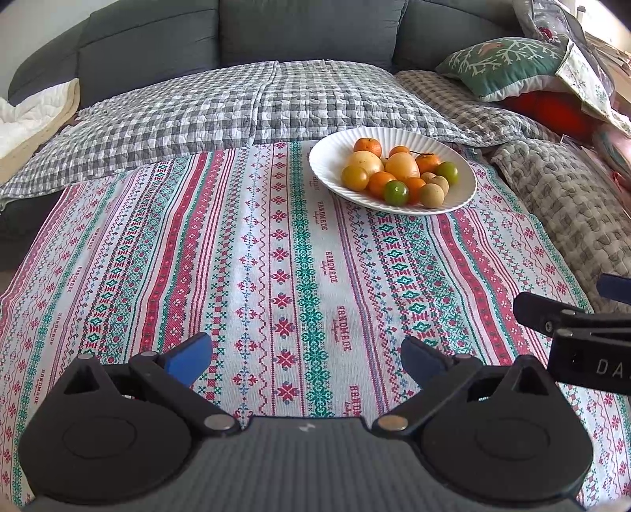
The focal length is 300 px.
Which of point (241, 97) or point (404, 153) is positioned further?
point (241, 97)

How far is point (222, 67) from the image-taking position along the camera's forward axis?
776 millimetres

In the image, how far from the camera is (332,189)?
29.5cm

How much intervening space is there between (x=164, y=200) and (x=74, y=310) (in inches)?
7.47

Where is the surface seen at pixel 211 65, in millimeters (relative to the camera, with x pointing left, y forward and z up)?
(311, 751, 666)

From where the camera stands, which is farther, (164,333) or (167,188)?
(167,188)

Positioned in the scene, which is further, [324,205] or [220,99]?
[220,99]

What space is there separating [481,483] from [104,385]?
0.097 m

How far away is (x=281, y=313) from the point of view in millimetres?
249

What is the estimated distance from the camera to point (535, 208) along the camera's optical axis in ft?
1.097

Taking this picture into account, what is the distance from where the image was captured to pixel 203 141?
16.81 inches

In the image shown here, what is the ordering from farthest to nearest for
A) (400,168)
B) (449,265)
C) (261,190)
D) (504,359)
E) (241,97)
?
(241,97) → (261,190) → (400,168) → (449,265) → (504,359)

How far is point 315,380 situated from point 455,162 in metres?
0.330

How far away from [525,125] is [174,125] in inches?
25.73

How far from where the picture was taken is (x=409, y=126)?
41.9cm

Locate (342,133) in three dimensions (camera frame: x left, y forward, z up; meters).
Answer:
(-0.051, 0.393, 0.197)

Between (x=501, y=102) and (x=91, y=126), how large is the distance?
0.948 m

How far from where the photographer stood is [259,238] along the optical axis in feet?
1.015

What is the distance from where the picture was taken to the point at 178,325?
0.784ft

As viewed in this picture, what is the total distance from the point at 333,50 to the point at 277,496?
97.5 cm

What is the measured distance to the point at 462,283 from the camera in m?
0.257

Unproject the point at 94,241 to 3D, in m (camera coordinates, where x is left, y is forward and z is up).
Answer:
(0.285, 0.318, 0.038)

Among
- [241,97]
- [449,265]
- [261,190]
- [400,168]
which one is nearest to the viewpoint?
[449,265]
